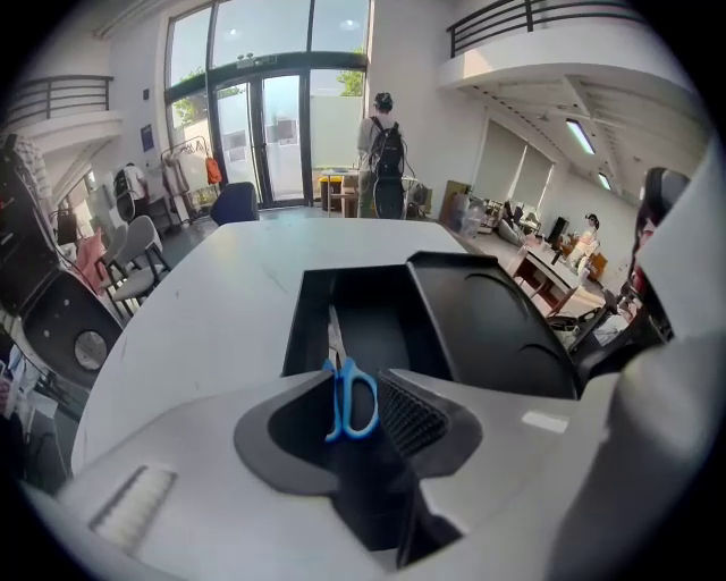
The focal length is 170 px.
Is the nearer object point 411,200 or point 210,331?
point 210,331

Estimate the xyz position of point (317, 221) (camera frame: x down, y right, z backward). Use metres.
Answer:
(-0.194, -0.124, -0.480)

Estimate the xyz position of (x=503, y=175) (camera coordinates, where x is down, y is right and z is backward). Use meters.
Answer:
(-2.799, 3.583, -3.051)

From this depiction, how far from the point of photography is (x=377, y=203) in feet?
5.412

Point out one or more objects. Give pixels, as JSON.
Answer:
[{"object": "scissors", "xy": [348, 397]}]

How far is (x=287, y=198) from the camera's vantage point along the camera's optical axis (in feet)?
9.716

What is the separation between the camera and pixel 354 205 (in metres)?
2.315

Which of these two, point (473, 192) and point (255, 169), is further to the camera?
point (473, 192)

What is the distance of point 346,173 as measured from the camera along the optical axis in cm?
186.3

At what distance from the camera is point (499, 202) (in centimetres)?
355.3

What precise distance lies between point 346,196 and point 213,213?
68.74 inches

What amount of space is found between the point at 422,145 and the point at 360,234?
3409mm

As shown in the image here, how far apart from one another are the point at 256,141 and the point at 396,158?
253.2cm

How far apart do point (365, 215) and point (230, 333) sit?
6.171ft

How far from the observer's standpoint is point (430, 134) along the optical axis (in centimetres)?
235.7

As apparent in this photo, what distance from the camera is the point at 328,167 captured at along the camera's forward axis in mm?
2711

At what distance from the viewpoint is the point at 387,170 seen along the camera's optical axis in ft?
4.671

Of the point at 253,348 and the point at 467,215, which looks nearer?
the point at 253,348
